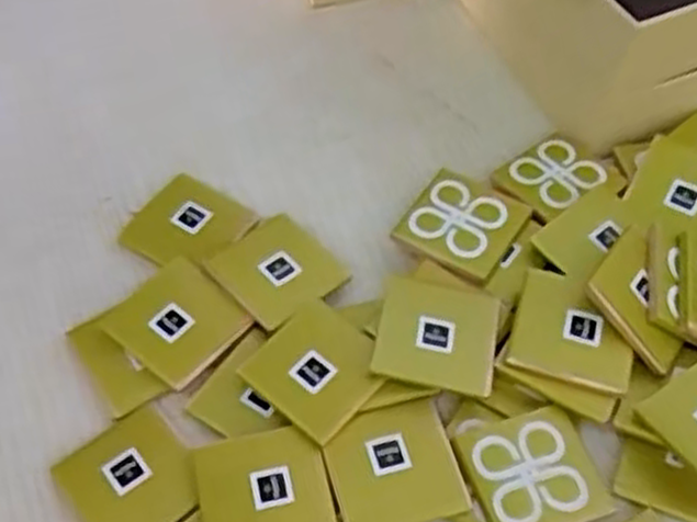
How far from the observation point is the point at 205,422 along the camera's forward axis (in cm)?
26.9

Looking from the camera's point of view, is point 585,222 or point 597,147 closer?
point 585,222

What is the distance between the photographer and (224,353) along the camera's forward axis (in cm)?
27.9

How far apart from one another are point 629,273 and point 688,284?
1.9 centimetres

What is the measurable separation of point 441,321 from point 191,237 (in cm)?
9.3

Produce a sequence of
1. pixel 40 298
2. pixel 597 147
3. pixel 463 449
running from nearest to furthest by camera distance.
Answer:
pixel 463 449, pixel 40 298, pixel 597 147

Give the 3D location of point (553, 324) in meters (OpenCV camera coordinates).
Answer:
(0.063, 0.019, 0.272)

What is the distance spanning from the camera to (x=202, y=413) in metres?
0.270

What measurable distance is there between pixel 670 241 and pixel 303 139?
0.453 feet

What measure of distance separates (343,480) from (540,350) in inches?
2.81

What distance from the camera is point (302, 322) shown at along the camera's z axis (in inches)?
10.96

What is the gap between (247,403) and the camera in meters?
0.269

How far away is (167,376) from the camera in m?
0.274

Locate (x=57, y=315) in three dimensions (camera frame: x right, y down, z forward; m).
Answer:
(-0.096, 0.018, 0.291)

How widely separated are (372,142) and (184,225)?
0.081 m

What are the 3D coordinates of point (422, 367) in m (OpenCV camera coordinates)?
(0.022, 0.032, 0.264)

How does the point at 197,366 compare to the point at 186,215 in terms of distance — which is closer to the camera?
the point at 197,366

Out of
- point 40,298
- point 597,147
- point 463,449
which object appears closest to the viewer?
point 463,449

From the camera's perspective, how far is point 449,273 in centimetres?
28.9

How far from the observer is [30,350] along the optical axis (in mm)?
284

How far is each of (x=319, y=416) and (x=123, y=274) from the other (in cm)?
8.8

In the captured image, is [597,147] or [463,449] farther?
[597,147]

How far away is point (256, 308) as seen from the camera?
0.932 feet
